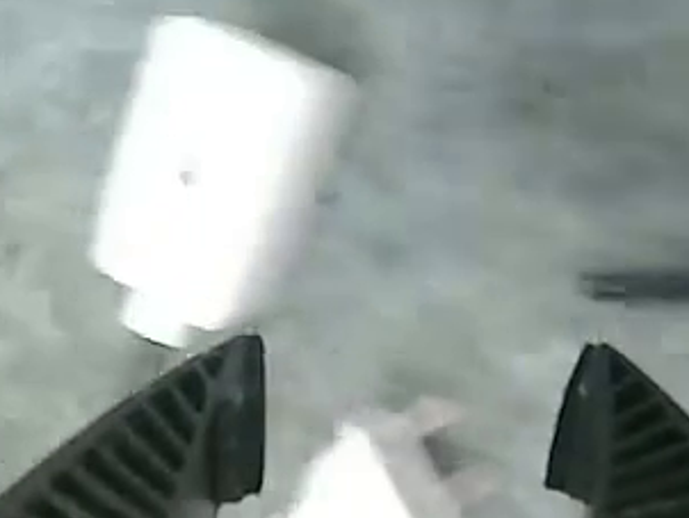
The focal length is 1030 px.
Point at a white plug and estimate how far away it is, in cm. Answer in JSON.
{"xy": [233, 122], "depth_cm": 17.3}
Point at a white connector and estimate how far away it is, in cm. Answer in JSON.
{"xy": [375, 505], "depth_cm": 17.3}
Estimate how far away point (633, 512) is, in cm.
9.9
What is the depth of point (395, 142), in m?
0.192
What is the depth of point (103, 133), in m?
0.215
